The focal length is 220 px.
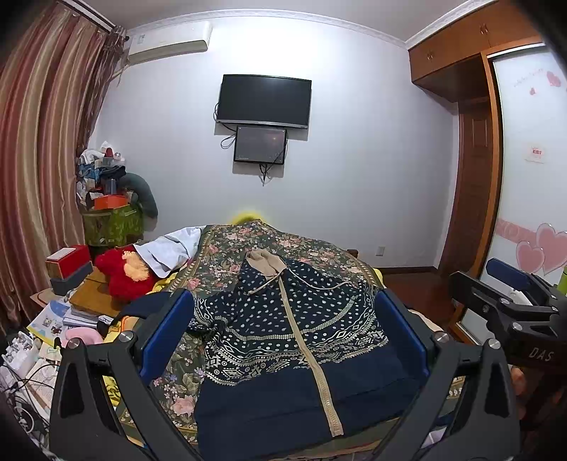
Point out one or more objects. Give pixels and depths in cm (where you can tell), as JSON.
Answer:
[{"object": "TV", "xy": [264, 101], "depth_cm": 153.1}, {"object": "white garment", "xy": [170, 248], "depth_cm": 84.0}, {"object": "red plush toy", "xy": [124, 273], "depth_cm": 59.2}, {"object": "floral bedspread", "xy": [248, 241], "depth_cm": 100.0}, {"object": "navy hooded jacket", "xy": [284, 340], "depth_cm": 43.8}, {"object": "wardrobe", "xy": [528, 213]}]

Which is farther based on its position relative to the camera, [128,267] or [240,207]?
[240,207]

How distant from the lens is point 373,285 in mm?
738

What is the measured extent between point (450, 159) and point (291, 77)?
1896 millimetres

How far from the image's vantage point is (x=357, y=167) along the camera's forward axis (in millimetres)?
1792

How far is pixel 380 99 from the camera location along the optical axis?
64.33 inches

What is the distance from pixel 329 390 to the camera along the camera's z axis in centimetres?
24.6

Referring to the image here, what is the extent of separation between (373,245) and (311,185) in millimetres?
863

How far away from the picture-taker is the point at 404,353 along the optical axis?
74 millimetres

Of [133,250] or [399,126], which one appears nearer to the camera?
[133,250]

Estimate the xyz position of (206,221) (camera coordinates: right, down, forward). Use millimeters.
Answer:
(-674, -59, 1816)

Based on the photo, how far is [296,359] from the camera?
344 millimetres

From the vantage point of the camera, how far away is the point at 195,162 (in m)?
1.67

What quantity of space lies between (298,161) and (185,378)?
5.527 ft

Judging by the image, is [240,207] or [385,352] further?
[240,207]

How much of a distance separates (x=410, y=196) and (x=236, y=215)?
1692mm

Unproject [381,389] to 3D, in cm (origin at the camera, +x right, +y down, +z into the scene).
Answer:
(14.6, 24.1, 23.4)

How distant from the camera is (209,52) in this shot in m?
1.40
